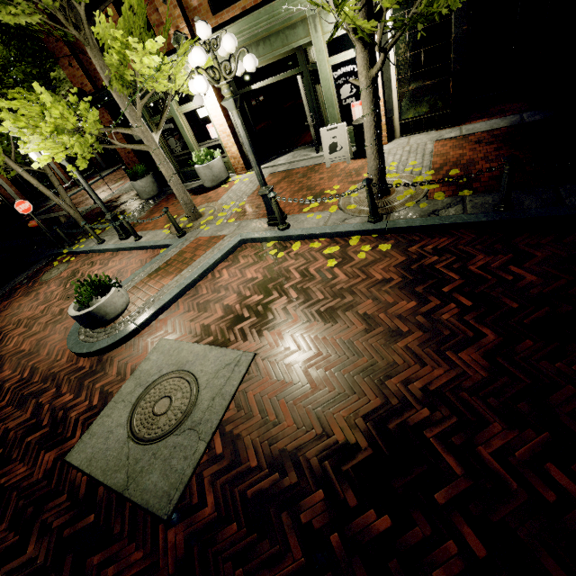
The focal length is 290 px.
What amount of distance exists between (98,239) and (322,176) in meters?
7.87

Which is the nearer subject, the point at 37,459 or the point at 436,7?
the point at 436,7

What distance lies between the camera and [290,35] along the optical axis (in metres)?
7.58

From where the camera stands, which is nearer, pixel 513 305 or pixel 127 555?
pixel 127 555

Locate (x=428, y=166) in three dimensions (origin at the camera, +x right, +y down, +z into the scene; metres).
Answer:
(3.18, -2.76, 6.51)

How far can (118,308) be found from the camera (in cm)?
575

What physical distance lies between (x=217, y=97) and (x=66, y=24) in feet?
14.4

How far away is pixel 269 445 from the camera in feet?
10.4

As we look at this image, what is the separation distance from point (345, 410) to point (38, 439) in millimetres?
4627

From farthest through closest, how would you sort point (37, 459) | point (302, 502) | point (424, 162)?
point (424, 162), point (37, 459), point (302, 502)

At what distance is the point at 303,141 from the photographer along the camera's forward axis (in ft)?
37.1

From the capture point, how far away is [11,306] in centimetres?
876

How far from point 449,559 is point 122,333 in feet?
18.2

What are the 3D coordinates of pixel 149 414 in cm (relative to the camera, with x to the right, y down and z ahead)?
(-191, 175, 398)

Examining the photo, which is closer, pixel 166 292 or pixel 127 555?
pixel 127 555

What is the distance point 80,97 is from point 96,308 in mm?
9899

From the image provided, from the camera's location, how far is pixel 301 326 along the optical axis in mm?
4320

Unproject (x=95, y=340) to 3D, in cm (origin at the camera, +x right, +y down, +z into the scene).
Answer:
(-371, 102, 557)

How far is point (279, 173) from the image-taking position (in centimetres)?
959

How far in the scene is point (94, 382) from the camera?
4902 millimetres

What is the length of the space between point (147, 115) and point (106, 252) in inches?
214

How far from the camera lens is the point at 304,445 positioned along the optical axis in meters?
3.04

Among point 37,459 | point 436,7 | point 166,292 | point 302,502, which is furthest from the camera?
point 166,292
